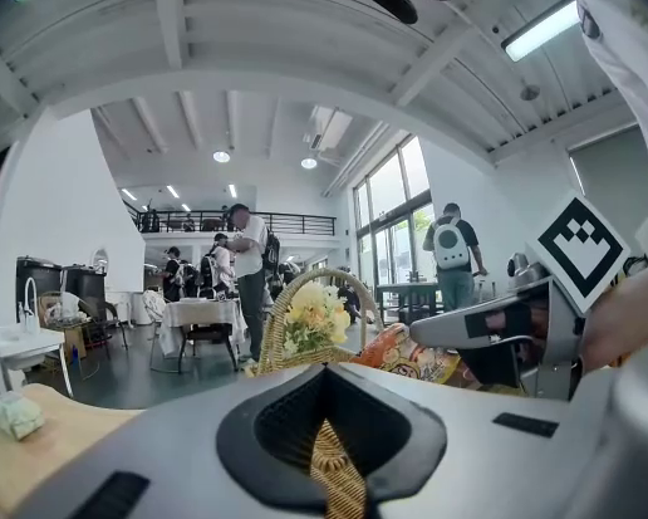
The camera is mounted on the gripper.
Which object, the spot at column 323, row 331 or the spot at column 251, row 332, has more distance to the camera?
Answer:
The spot at column 251, row 332
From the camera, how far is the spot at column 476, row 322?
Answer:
0.12m
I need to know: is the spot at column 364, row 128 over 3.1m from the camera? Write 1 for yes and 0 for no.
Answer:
1
